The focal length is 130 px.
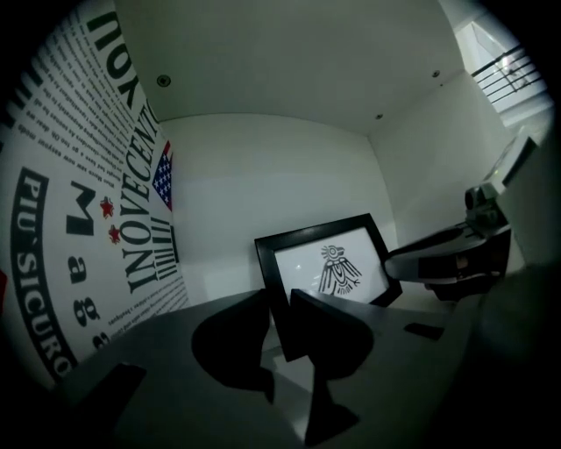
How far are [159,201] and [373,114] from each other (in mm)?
325

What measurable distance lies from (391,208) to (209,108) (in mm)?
342

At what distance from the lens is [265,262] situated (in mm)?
116

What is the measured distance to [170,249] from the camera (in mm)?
97

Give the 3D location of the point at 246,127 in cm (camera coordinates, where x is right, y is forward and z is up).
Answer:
(-4.3, 14.5, 12.4)

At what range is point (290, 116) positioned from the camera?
0.543 ft

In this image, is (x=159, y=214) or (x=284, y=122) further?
(x=284, y=122)

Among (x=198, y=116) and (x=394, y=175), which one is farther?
(x=394, y=175)

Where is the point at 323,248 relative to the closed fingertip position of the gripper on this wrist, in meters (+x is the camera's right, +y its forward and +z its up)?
(0.036, 0.019, 0.029)

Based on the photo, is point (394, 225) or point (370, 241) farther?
point (394, 225)

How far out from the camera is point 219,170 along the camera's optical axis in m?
0.131

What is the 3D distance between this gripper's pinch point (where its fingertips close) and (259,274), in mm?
37

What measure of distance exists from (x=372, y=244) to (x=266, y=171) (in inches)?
5.97

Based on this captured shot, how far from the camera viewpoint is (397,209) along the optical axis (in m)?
0.208

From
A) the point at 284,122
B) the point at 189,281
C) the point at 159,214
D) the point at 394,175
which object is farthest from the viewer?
the point at 394,175

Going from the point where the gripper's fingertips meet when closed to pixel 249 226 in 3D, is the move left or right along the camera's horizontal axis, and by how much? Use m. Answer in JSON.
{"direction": "left", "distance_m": 0.040}

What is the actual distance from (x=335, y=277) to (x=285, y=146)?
167 millimetres

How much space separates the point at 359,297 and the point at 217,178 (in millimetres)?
195

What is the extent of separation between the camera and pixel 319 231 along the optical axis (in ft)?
0.431

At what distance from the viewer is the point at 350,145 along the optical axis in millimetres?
201

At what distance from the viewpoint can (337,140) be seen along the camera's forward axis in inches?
7.56

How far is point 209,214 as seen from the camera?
124 mm

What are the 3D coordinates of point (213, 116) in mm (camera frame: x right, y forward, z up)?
(-87, 133, 141)

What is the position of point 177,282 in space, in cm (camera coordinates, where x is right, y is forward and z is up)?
(-9.1, 9.5, -5.2)

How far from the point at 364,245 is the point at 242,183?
152 millimetres

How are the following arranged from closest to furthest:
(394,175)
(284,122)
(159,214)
(159,214) → (284,122) → (394,175)

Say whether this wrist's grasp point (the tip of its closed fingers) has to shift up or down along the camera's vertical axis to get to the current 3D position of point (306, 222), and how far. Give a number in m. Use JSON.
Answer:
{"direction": "up", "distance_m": 0.056}
